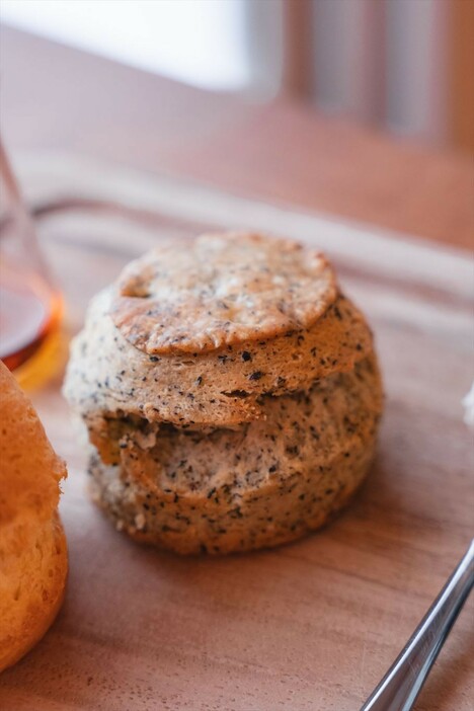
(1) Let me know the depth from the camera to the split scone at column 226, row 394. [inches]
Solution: 11.0
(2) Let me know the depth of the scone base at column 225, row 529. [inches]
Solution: 11.4
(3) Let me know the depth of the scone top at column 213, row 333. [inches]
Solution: 11.0
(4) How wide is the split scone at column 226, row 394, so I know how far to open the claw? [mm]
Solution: 62
